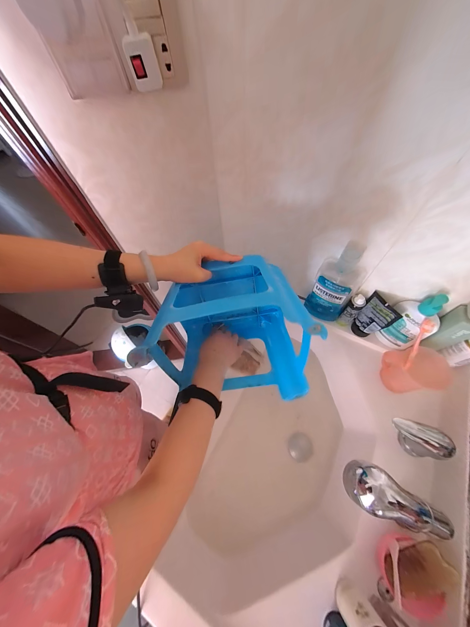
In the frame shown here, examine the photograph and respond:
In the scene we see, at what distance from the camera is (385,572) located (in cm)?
33.8

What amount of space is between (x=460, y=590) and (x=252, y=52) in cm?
80.2

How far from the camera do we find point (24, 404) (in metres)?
0.220

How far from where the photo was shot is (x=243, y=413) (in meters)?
0.610

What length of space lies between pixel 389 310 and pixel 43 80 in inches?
27.35

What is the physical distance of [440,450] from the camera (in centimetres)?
37.3

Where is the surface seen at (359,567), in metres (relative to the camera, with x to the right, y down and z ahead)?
(0.207, 0.424, 0.346)

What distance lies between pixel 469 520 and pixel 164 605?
1.664ft

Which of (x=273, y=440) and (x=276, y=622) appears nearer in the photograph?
(x=276, y=622)

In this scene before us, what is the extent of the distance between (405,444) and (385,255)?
0.391m

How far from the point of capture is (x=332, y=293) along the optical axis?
473 mm

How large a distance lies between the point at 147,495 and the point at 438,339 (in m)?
0.571

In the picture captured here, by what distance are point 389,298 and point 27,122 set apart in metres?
0.735

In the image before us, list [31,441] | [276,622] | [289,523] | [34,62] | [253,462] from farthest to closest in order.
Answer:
[253,462]
[289,523]
[276,622]
[34,62]
[31,441]

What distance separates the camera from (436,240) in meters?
0.334

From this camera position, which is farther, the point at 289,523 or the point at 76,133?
the point at 289,523

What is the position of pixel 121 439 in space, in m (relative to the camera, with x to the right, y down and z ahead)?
(-0.211, 0.234, 0.384)

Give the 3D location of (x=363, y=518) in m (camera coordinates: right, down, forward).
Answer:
(0.241, 0.385, 0.389)

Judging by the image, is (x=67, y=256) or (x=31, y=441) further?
(x=67, y=256)

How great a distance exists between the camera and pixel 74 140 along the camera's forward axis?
1.153 ft

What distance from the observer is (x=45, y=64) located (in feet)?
0.893

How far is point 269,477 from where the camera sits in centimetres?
51.5

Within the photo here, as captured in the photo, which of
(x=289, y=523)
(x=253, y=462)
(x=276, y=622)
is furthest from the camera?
(x=253, y=462)
